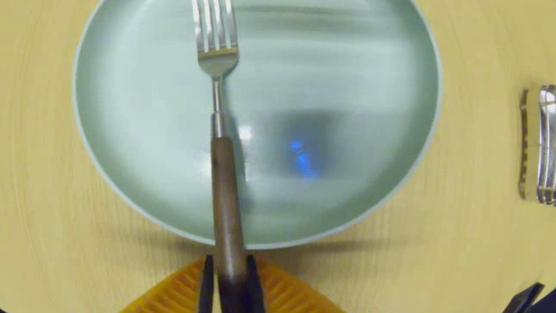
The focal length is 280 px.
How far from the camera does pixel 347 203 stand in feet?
0.461

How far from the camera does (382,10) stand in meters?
0.139

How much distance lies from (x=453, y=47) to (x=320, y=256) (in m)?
0.186

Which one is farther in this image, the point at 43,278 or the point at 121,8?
the point at 43,278

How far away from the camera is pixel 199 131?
0.485 feet

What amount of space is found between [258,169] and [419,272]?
0.142 meters

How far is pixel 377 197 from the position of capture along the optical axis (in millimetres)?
134

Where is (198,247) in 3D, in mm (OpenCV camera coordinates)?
(-46, 65, 157)

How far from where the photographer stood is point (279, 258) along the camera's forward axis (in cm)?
15.6

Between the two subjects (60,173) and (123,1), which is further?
(60,173)

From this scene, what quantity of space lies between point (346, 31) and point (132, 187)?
0.522ft

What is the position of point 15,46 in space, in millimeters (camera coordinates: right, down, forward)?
(-230, -110, 141)

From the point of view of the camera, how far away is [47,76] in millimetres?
146

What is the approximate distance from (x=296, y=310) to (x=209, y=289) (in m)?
0.040

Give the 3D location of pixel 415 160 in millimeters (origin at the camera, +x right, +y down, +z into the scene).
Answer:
(71, 4, 131)

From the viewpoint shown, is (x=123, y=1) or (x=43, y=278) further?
(x=43, y=278)

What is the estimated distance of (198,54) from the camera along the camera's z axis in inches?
5.72

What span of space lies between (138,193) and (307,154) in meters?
0.093

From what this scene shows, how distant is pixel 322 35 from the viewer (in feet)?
0.488

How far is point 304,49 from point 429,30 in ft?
0.256

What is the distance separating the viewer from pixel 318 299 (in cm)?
10.1
